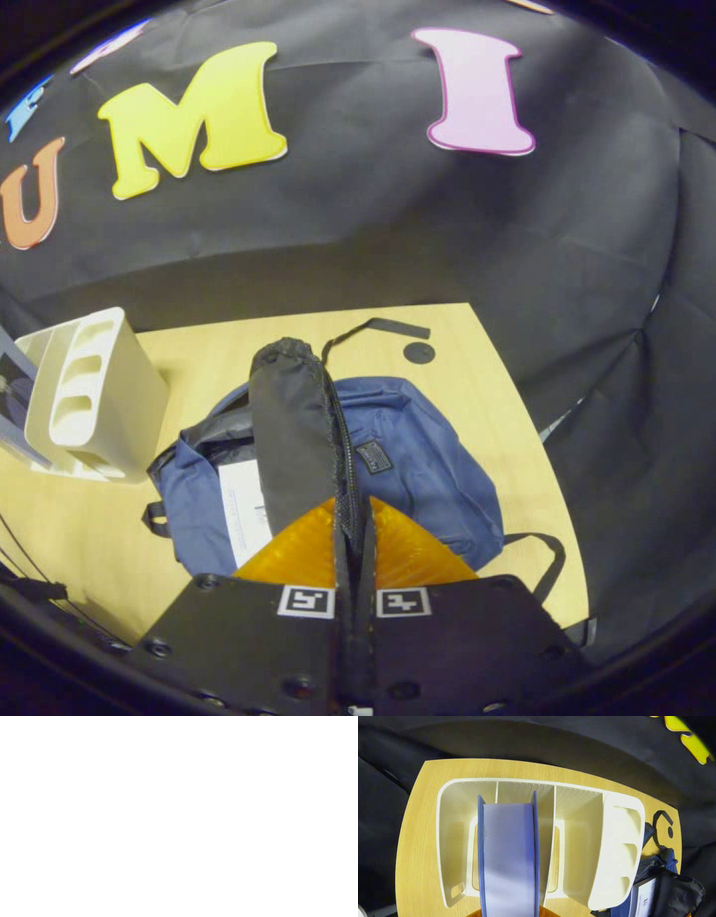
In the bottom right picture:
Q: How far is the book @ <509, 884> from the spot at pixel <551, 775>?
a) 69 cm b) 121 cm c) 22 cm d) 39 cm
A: d
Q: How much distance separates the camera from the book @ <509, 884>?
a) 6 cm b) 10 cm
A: b
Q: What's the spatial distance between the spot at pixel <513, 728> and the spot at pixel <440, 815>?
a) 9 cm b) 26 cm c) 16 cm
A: b
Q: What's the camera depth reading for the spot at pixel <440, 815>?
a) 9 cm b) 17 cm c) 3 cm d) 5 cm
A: b
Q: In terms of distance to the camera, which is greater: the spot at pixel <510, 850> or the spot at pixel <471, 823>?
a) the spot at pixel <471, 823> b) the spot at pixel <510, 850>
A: a
